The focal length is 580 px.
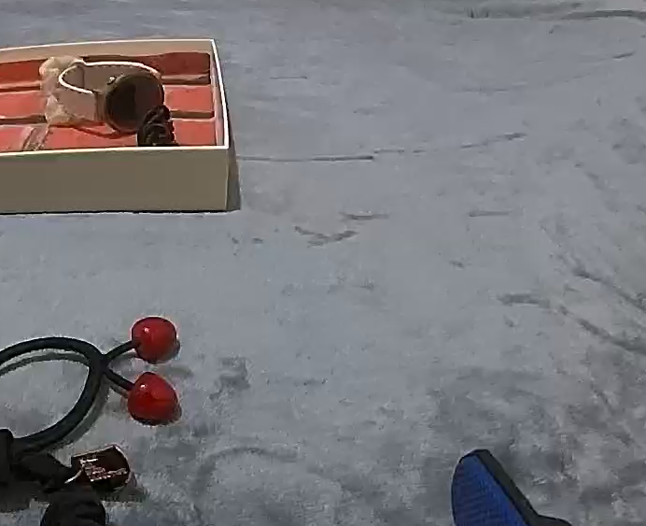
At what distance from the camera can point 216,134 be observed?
352 mm

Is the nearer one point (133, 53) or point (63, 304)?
point (63, 304)

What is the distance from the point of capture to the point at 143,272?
23.5cm

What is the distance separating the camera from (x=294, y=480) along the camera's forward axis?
16.6 centimetres

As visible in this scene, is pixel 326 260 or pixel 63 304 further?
pixel 326 260

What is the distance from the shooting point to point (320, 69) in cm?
52.2

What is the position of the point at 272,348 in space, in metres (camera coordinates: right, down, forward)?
(-0.019, 0.031, 0.211)

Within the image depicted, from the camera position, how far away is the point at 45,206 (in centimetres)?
26.1

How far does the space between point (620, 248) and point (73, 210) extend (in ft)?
0.971

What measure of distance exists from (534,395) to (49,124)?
1.104 ft

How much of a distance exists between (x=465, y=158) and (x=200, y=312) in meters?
0.230

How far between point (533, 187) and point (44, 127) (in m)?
0.325

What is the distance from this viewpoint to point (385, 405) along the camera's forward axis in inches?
7.64

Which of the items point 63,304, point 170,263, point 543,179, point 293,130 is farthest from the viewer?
point 293,130

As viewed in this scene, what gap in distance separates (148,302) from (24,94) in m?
0.298

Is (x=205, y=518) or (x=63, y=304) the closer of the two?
(x=205, y=518)

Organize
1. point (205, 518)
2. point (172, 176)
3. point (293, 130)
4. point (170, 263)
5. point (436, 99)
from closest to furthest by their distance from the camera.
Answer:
point (205, 518)
point (170, 263)
point (172, 176)
point (293, 130)
point (436, 99)

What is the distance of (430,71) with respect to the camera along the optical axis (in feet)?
1.832

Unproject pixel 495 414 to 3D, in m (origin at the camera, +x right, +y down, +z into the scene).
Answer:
(0.063, 0.052, 0.196)

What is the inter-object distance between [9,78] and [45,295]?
32.2cm

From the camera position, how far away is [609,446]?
0.192m

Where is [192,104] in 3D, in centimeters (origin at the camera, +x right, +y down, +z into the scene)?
(-9.4, -11.9, 41.1)

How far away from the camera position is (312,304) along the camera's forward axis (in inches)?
9.21
